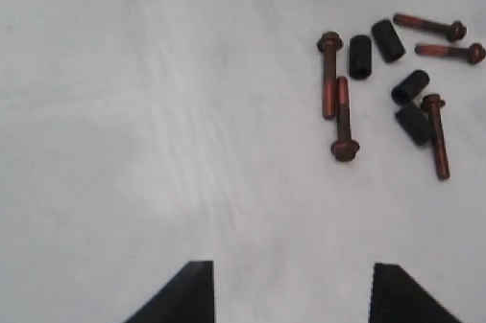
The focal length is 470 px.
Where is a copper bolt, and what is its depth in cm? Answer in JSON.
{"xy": [431, 105], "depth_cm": 39.2}
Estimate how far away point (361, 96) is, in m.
0.38
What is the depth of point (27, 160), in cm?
25.7
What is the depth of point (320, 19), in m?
0.39
